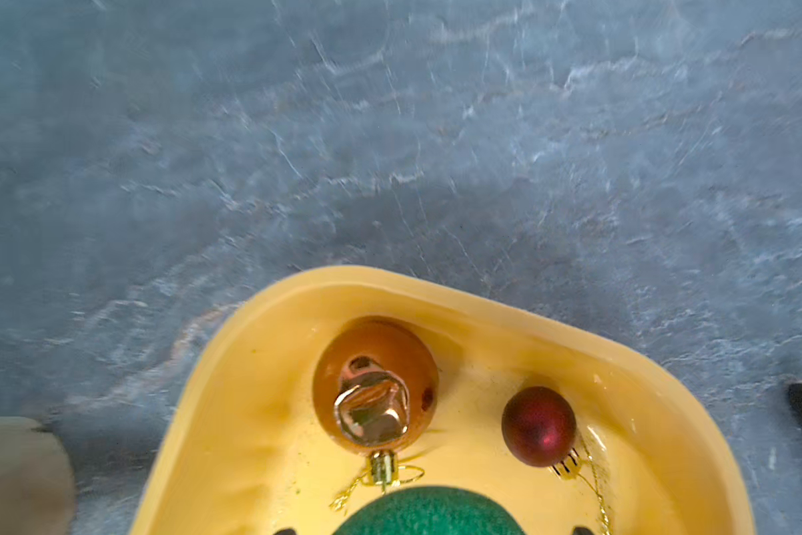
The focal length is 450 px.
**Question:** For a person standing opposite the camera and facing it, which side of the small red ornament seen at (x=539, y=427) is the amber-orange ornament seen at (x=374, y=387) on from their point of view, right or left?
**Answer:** Right.

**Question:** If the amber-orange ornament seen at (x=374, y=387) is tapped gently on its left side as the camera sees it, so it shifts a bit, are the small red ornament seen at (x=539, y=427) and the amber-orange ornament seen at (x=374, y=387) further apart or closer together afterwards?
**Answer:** Closer together.

